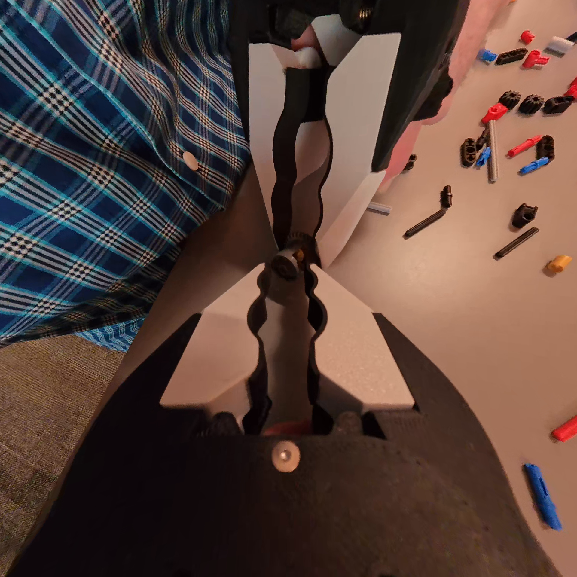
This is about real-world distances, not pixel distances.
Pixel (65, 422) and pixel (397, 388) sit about 128.4 cm from each other.
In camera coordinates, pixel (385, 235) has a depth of 16.9 cm.
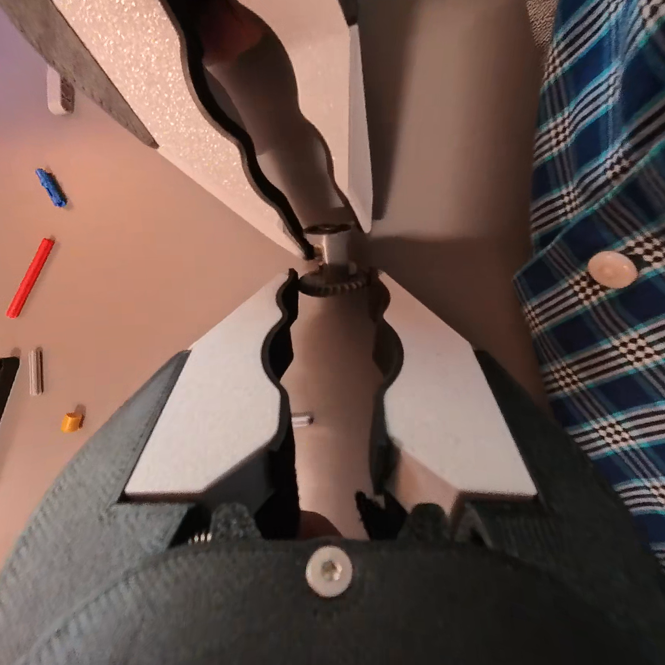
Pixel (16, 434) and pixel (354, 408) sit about 18.5 cm from each other.
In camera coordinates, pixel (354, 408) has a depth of 16.0 cm.
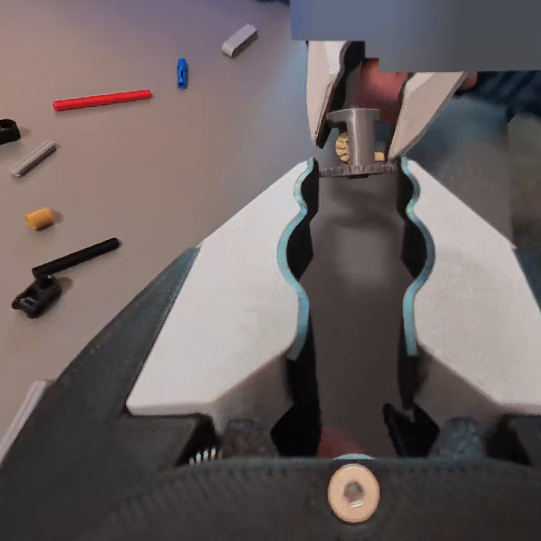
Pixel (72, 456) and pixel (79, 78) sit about 23.2 cm from each other.
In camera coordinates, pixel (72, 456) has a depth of 6.8 cm.
